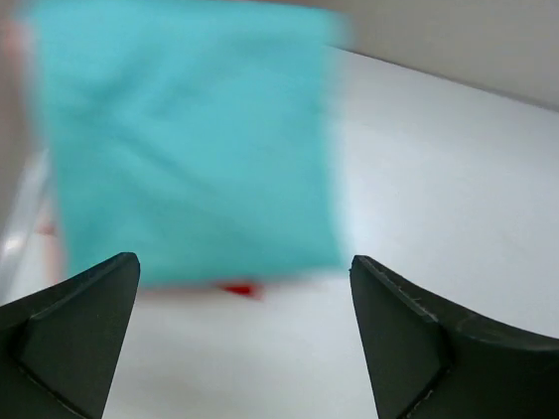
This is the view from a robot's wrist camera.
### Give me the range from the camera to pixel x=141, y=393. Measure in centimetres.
36.8 cm

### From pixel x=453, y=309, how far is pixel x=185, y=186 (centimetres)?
23.7 cm

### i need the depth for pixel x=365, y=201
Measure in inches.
16.7 in

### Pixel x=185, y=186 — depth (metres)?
0.297 m

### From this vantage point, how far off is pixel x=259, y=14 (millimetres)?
296 mm

